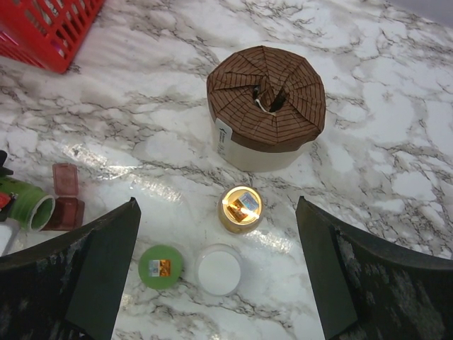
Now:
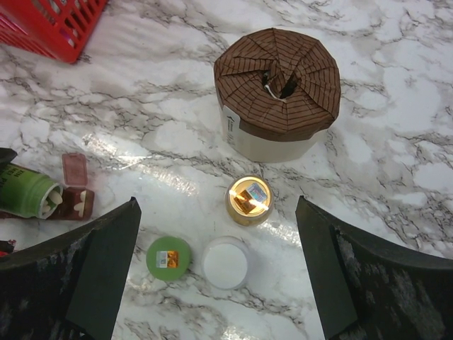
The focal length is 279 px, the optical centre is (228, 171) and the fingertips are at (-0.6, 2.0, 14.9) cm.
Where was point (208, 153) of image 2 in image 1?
[199, 163]
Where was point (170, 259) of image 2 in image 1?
[162, 268]
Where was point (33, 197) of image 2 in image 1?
[24, 208]
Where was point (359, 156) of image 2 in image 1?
[342, 166]
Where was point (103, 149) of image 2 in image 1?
[94, 159]
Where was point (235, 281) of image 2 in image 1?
[229, 287]
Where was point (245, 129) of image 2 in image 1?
[236, 140]
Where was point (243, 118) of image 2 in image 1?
[235, 130]
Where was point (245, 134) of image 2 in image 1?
[236, 145]
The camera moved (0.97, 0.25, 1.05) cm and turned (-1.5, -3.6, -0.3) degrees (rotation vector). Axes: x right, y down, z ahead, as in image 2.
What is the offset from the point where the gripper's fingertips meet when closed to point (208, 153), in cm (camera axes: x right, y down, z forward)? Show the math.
In image 1: (199, 163)
Lens distortion: small
Corrected for the turn = (199, 163) rotated by (1.5, 3.6, 0.3) degrees = (217, 156)
Disparity in x = 217 − 208 = 9 px, too small to triangulate
Estimated depth ≈ 35.6 cm
Right of the camera = (x − centre x) × depth ÷ focal length = (208 − 228) × 35.6 ÷ 279 = -2.6 cm
Down from the camera = (y − centre y) × depth ÷ focal length = (153 − 171) × 35.6 ÷ 279 = -2.3 cm
Offset = (right, down, depth) − fingertips = (-2.6, -2.3, 35.6) − (-0.6, 2.0, 14.9) = (-2.0, -4.3, 20.7) cm
If I closed now, would that point be between the fingertips? no
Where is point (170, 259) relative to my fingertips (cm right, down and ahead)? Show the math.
In image 1: (162, 268)
Lens distortion: small
Corrected for the turn = (162, 268) rotated by (1.5, 3.6, 0.3) degrees = (180, 258)
Disparity in x = 180 − 170 = 10 px
Pixels from centre = 180 − 228 = -48 px
Depth = (focal length × move right − pixels from centre × move ahead) ÷ disparity = (279 × 0.97 − (-48) × 1.05) ÷ 10 = (270.63 − (-50.4)) ÷ 10 = 321.03 ÷ 10 = 32.1 cm
Right of the camera = (x − centre x) × depth ÷ focal length = (170 − 228) × 32.1 ÷ 279 = -6.7 cm
Down from the camera = (y − centre y) × depth ÷ focal length = (259 − 171) × 32.1 ÷ 279 = 10.1 cm
Offset = (right, down, depth) − fingertips = (-6.7, 10.1, 32.1) − (-0.6, 2.0, 14.9) = (-6.1, 8.1, 17.2) cm
If I closed now, would that point be between the fingertips? no
